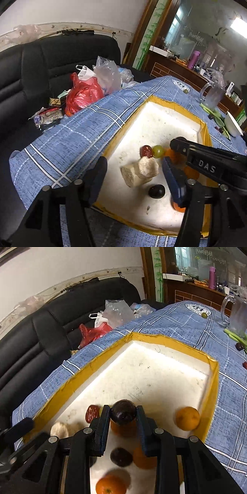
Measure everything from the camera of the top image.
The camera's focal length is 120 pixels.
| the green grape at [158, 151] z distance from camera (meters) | 0.201 |
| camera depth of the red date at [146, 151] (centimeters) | 19.4 |
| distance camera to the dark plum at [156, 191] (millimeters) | 143 |
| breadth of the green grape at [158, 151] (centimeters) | 2.4 |
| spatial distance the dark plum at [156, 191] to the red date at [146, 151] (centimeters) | 7.2 |
